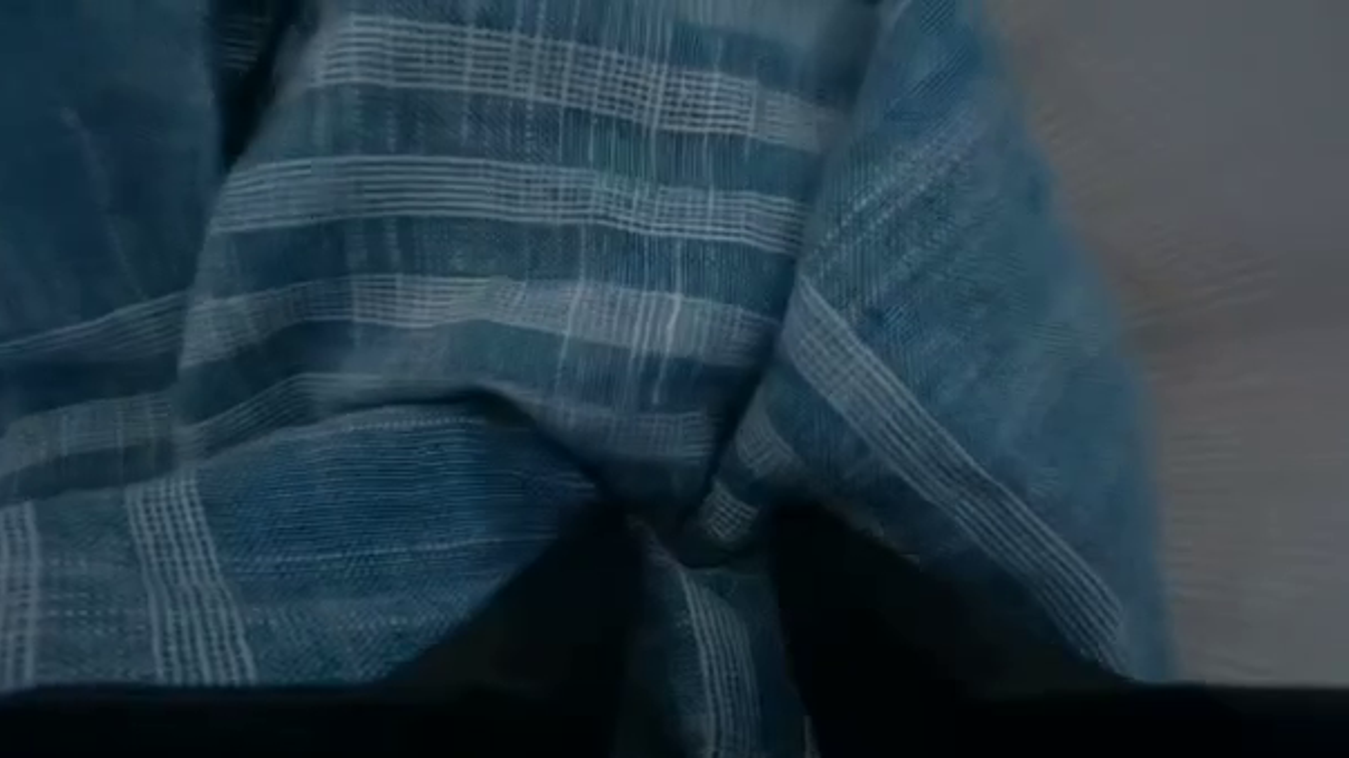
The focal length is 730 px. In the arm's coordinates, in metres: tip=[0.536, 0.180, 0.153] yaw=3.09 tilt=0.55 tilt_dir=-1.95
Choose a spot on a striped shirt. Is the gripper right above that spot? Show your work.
Striped shirt: pixel (699, 638)
Spot straight below the gripper: (705, 534)
Offset right in the picture: about -0.006 m
Offset up in the picture: about -0.013 m
Picture right, in the arm's axes = (cos(yaw), sin(yaw)) = (cos(3.09), sin(3.09)) = (-0.999, 0.052)
Picture up, in the arm's axes = (-sin(yaw), cos(yaw)) = (-0.052, -0.999)
Move = offset right * picture right + offset up * picture up = -0.006 * (-0.999, 0.052) + (-0.013) * (-0.052, -0.999) = (0.007, 0.013) m
Goal = tip + move = (0.536, 0.180) + (0.007, 0.013) = (0.543, 0.193) m
Distance to move = sqrt(0.007^2 + 0.013^2) = 0.015 m
Lined up (within 0.02 m)? 0.015 < 0.02, so yes
